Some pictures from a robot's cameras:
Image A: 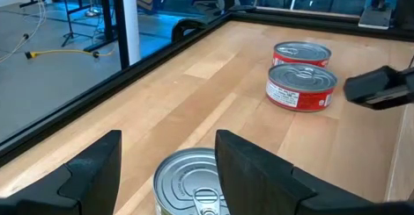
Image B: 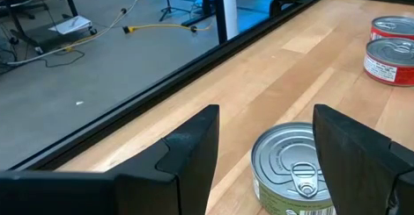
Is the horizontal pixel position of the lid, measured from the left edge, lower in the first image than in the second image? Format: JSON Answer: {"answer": "yes"}
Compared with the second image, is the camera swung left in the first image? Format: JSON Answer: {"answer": "no"}
